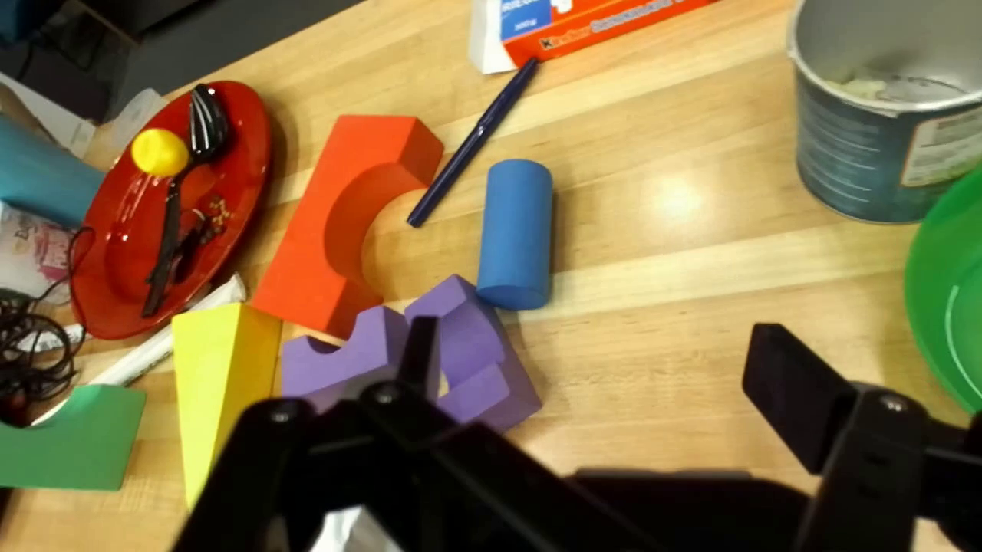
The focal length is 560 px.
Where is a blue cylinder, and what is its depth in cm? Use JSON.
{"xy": [515, 230], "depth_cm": 29.5}
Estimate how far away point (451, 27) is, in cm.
44.7
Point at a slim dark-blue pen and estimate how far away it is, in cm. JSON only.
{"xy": [475, 142], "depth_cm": 37.4}
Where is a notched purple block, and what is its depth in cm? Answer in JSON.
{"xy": [350, 360], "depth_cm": 31.5}
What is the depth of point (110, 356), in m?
0.501
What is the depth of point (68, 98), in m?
3.079
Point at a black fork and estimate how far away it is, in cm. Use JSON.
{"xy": [173, 215], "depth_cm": 48.0}
